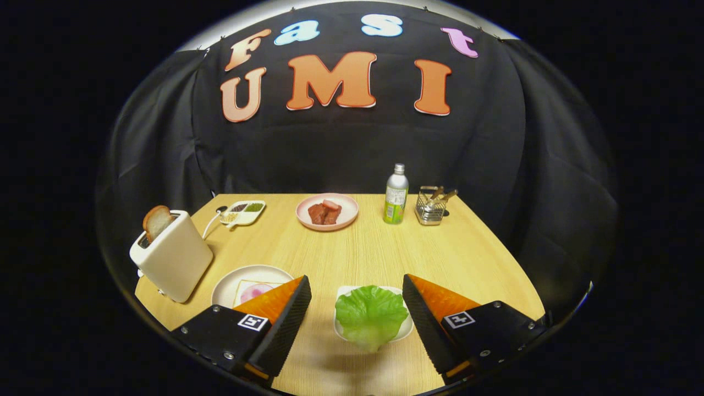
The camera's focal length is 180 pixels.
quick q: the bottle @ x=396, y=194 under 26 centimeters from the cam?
no
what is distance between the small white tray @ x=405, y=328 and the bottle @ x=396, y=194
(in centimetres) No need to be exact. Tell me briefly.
About 38 centimeters, straight-line.
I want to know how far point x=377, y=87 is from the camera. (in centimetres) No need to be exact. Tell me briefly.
It's 56 centimeters away.
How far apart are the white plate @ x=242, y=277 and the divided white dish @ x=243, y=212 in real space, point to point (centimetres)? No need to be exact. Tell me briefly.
Just about 34 centimeters.
